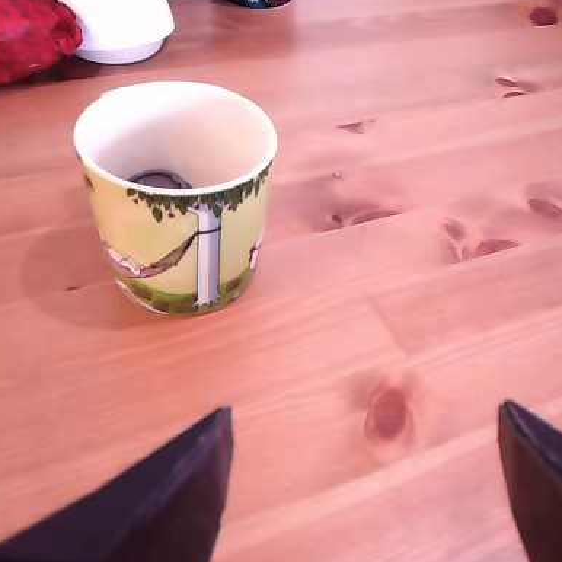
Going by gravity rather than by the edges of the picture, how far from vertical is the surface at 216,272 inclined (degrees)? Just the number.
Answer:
4
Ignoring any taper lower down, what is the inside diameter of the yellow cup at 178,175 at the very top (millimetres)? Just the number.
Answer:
77
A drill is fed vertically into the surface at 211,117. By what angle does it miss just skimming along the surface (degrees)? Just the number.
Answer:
17
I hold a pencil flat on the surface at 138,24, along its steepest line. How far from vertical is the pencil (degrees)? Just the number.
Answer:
24
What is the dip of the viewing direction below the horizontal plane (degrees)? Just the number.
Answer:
47
